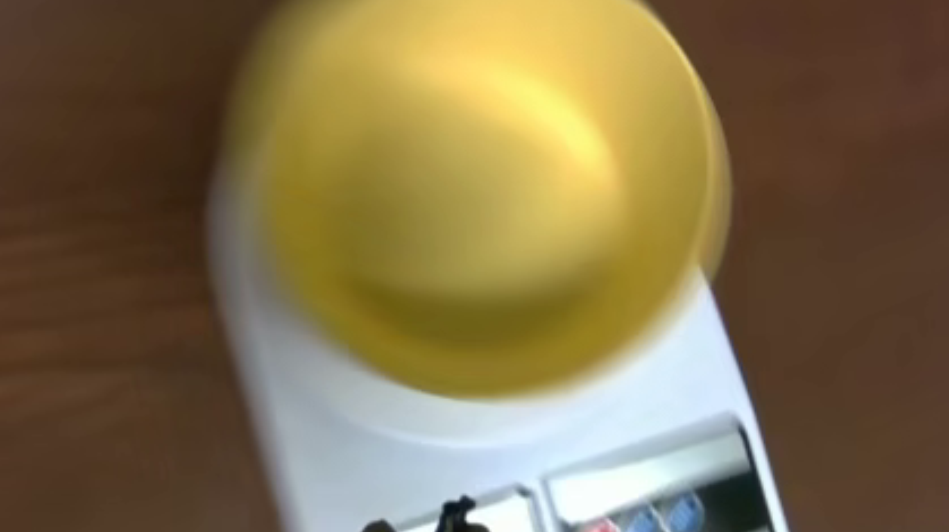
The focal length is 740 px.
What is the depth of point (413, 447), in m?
0.228
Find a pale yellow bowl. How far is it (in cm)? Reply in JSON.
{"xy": [479, 139], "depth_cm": 22.5}
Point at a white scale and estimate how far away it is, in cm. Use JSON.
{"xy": [614, 476], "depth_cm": 23.3}
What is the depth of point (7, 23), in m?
0.269
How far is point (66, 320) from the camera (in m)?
0.252
